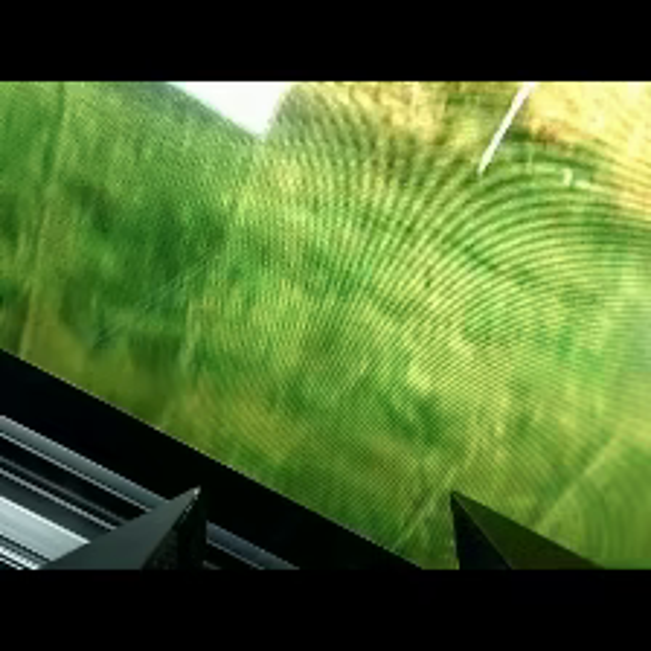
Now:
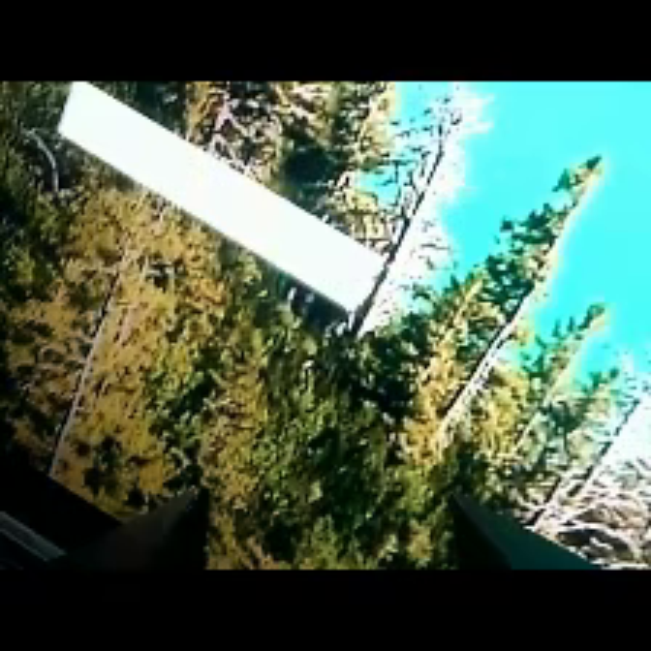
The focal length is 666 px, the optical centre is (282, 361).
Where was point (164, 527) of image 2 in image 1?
on the gripper
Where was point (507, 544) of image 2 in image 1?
on the gripper
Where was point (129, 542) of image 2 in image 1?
on the gripper
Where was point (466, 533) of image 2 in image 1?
on the gripper
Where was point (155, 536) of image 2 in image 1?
on the gripper
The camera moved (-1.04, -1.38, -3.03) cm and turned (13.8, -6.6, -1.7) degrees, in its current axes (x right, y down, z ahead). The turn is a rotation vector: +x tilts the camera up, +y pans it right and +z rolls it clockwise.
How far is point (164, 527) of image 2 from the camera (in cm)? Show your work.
Same point in image 1: it moves with the camera, so can't triangulate
Depth by eye ≈ 16.0 cm
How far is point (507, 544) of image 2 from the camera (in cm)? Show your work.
Same point in image 1: it moves with the camera, so can't triangulate
Depth by eye ≈ 15.1 cm
